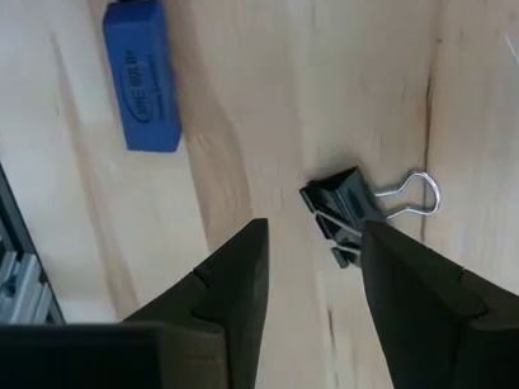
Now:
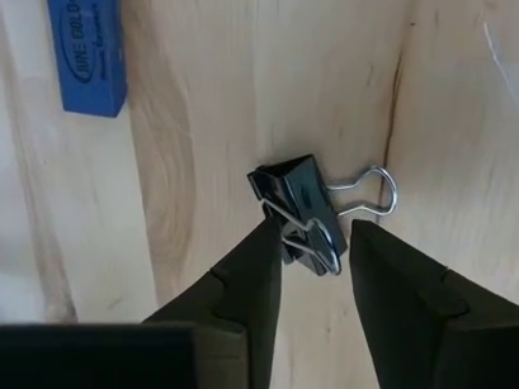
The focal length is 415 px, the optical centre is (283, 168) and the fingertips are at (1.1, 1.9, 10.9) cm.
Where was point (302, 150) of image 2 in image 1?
[348, 163]
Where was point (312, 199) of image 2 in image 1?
[363, 206]
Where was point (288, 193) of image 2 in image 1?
[340, 203]
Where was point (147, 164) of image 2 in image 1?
[205, 189]
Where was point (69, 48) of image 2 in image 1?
[129, 95]
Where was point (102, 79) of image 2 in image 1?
[160, 119]
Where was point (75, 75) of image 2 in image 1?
[136, 118]
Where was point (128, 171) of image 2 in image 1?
[188, 198]
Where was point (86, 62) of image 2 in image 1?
[145, 106]
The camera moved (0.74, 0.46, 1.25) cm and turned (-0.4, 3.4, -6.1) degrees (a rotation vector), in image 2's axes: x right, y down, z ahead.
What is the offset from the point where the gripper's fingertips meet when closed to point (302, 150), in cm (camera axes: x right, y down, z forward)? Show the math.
Match in image 1: (348, 163)
Lens distortion: small
With the camera's turn undone = (348, 163) rotated by (0.4, -3.4, 6.1) degrees = (323, 166)
Disparity in x = 323 − 302 = 21 px
Pixels from centre = 323 − 283 = 40 px
Depth = (focal length × move right − pixels from centre × move ahead) ÷ disparity = (415 × 0.74 − 40 × 1.25) ÷ 21 = (307.1 − 50) ÷ 21 = 257.1 ÷ 21 = 12.2 cm
Right of the camera = (x − centre x) × depth ÷ focal length = (302 − 283) × 12.2 ÷ 415 = 0.6 cm
Down from the camera = (y − centre y) × depth ÷ focal length = (150 − 168) × 12.2 ÷ 415 = -0.5 cm
From the fingertips = (right, down, depth) − fingertips = (0.6, -0.5, 12.2) − (1.1, 1.9, 10.9) = (-0.5, -2.4, 1.3) cm
If I closed now, would that point be between the fingertips? no
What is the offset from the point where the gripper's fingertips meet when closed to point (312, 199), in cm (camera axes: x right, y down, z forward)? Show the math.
Match in image 1: (363, 206)
Lens distortion: small
With the camera's turn undone = (363, 206) rotated by (0.4, -3.4, 6.1) degrees = (333, 210)
Disparity in x = 333 − 312 = 21 px
Pixels from centre = 333 − 283 = 50 px
Depth = (focal length × move right − pixels from centre × move ahead) ÷ disparity = (415 × 0.74 − 50 × 1.25) ÷ 21 = (307.1 − 62.5) ÷ 21 = 244.6 ÷ 21 = 11.6 cm
Right of the camera = (x − centre x) × depth ÷ focal length = (312 − 283) × 11.6 ÷ 415 = 0.8 cm
Down from the camera = (y − centre y) × depth ÷ focal length = (199 − 168) × 11.6 ÷ 415 = 0.9 cm
From the fingertips = (right, down, depth) − fingertips = (0.8, 0.9, 11.6) − (1.1, 1.9, 10.9) = (-0.3, -1.0, 0.7) cm
If I closed now, would that point be between the fingertips? maybe
